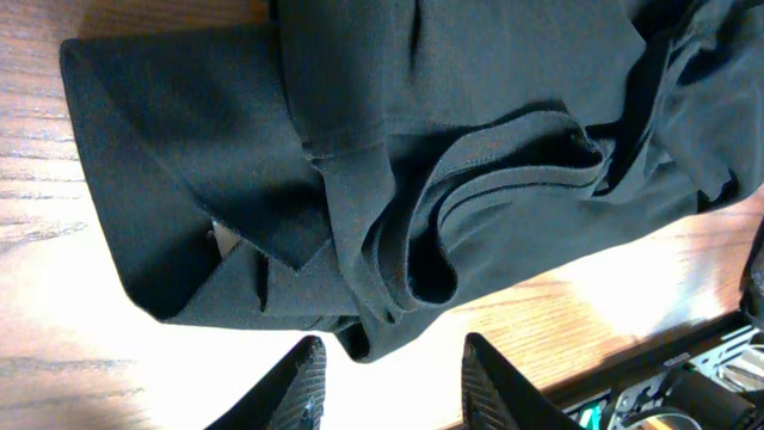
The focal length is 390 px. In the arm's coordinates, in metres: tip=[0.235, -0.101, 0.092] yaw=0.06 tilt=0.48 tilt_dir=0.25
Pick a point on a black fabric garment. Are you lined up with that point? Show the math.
Black fabric garment: at (427, 145)
Going straight down, the gripper lands at: (300, 243)
Error right in the picture ≈ 0.066 m
Error up in the picture ≈ 0.032 m
Picture right, in the arm's axes = (cos(yaw), sin(yaw)) = (cos(0.06), sin(0.06)) = (0.998, 0.060)
Picture up, in the arm's axes = (-sin(yaw), cos(yaw)) = (-0.060, 0.998)
Move = error right · picture right + error up · picture up = 0.066 · (0.998, 0.060) + 0.032 · (-0.060, 0.998) = (0.064, 0.036) m
Target = tip + move = (0.235, -0.101) + (0.064, 0.036) = (0.299, -0.065) m
Length of the move = √(0.064² + 0.036²) = 0.073 m
Lined up (within 0.02 m)? 0.073 ≥ 0.02, so no
